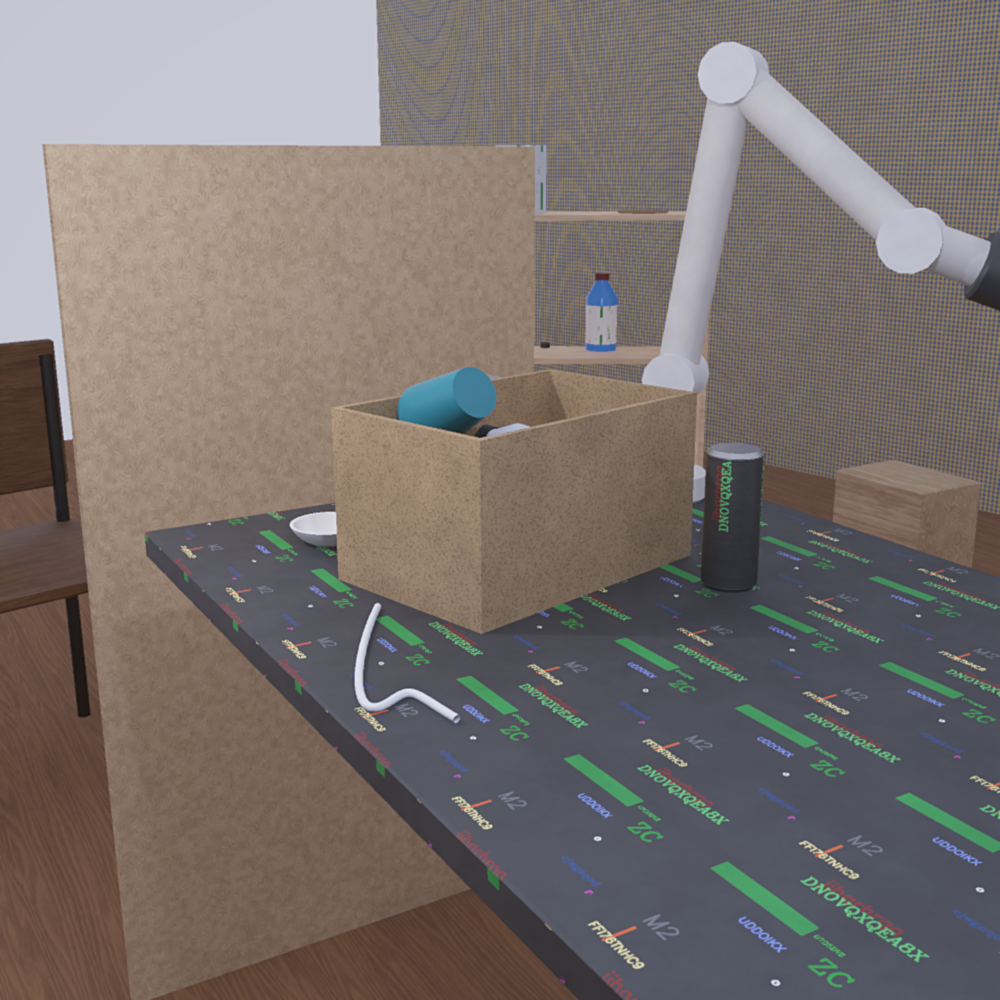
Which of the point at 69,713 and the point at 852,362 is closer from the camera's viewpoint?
the point at 69,713

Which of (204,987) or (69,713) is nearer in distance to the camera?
(204,987)

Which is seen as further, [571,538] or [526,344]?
[526,344]

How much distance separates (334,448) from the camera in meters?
1.120

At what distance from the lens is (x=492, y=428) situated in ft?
3.963

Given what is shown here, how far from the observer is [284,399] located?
1.659m

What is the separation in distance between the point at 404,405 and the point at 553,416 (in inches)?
8.88

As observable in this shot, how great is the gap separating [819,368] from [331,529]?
3.677 m

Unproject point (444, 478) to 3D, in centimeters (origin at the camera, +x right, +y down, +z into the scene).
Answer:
(-4.7, -1.8, 101.6)

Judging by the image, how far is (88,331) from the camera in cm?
150.4

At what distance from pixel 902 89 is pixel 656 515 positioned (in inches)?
140.75

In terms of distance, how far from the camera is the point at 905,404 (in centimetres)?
439.5

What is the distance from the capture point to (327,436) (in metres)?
1.706

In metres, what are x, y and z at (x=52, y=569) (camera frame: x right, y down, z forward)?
(-0.848, 0.132, 2.253)

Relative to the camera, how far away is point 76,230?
4.819ft

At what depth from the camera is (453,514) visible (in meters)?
1.017

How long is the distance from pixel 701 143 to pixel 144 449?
811 mm

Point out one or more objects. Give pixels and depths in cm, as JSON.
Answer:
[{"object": "can", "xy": [732, 516], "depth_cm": 109.3}]
